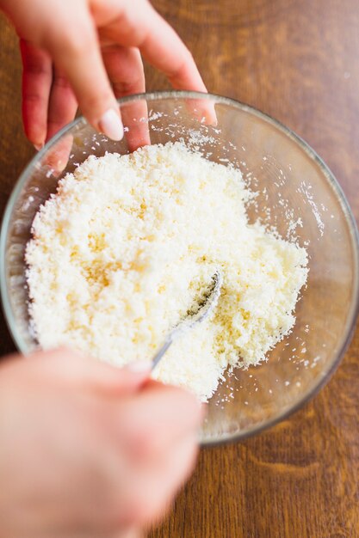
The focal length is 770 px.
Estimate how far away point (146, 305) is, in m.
0.415
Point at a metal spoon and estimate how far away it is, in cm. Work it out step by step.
Location: (193, 316)
Edges: (151, 369), (222, 277)
Apparent size = √((222 - 151)² + (369 - 277)²) = 116 px
Physical size ≈ 6.5 cm
Distance = focal length × physical size / apparent size = 770 × 6.5 / 116 = 43.1 cm
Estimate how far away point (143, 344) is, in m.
0.412
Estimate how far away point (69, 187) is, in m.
0.431
